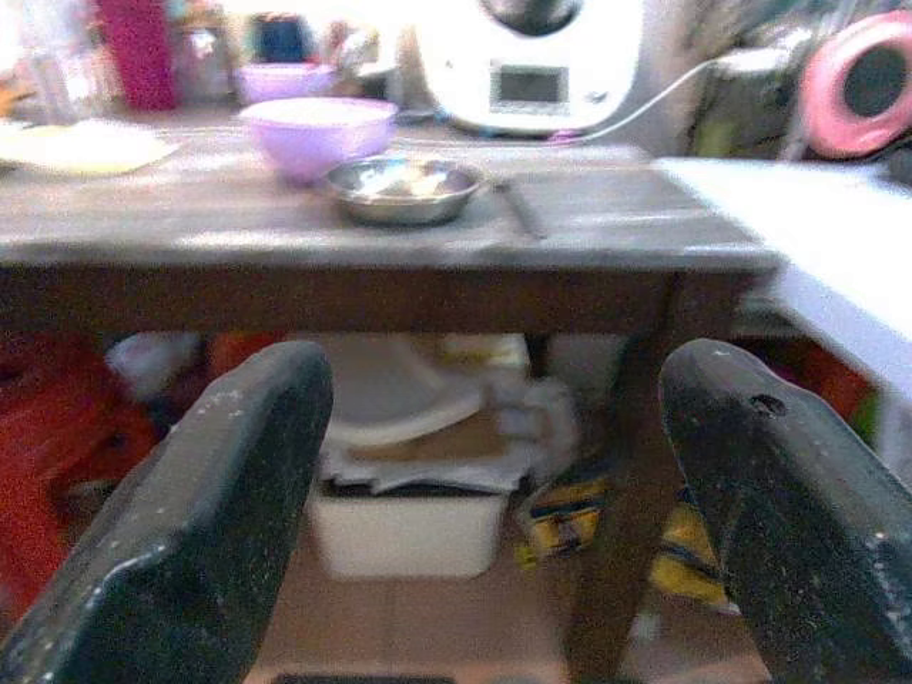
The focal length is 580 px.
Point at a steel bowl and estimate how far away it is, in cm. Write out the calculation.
Pixel: (413, 203)
Edges: (328, 190), (475, 190)
Size in the image = 475 − 328 = 147 px
Actual size ≈ 11.4 cm
Depth = focal length × actual size ÷ size in the image = 580 × 11.4 ÷ 147 = 45.0 cm
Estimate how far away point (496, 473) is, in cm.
84.7
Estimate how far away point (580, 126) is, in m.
0.755
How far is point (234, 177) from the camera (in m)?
0.553
